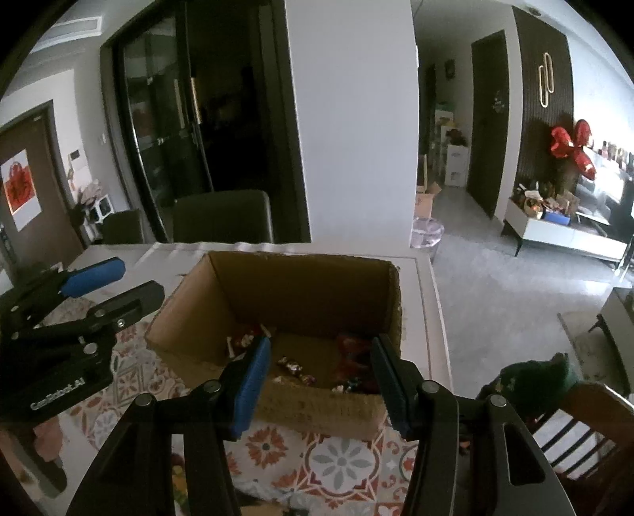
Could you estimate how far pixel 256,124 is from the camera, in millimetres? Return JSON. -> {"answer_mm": 1230}
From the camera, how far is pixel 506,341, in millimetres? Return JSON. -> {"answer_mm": 1045}
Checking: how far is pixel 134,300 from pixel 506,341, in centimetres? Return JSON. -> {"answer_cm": 152.9}
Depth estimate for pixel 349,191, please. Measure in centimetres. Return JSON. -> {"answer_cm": 123.9}
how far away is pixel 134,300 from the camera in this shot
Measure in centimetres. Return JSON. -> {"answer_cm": 10.4}
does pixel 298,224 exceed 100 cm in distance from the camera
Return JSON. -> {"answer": true}
